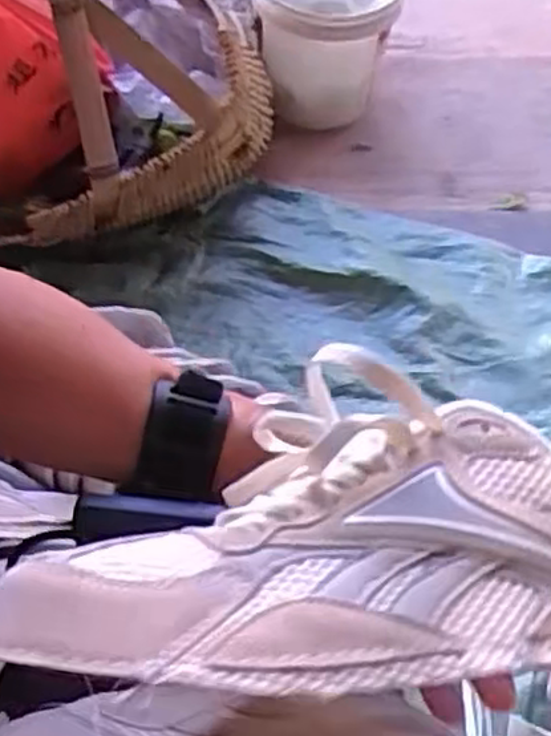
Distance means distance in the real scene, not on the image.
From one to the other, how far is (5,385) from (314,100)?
3.325 ft

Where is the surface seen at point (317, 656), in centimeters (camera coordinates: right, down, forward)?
(1.2, 8.2, 24.9)

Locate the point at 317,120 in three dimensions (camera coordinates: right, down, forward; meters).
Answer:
(0.062, -0.357, 1.333)

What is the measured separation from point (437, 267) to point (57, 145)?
499 millimetres

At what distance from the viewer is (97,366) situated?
409 mm

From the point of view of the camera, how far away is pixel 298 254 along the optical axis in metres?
1.17

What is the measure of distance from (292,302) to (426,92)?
0.54 meters

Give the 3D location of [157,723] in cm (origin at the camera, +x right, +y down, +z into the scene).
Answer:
(-5.1, 15.2, 37.0)

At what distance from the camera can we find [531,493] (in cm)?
30.4

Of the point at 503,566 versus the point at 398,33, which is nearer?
the point at 503,566

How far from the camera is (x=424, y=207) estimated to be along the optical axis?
1293mm

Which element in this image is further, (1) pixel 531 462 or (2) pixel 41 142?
(2) pixel 41 142

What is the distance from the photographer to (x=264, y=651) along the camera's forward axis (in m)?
0.25

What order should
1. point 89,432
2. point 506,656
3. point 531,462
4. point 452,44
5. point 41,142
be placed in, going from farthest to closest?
point 452,44, point 41,142, point 89,432, point 531,462, point 506,656

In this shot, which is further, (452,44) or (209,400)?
(452,44)

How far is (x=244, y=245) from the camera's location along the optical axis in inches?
46.05

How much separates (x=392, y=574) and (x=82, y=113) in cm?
79.5

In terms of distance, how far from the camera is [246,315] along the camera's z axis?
3.655 feet

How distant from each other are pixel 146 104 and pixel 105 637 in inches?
38.03

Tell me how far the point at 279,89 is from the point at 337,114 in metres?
0.09

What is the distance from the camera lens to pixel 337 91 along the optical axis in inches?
51.00

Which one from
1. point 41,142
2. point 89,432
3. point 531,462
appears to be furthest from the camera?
point 41,142

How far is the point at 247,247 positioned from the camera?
1.17 metres
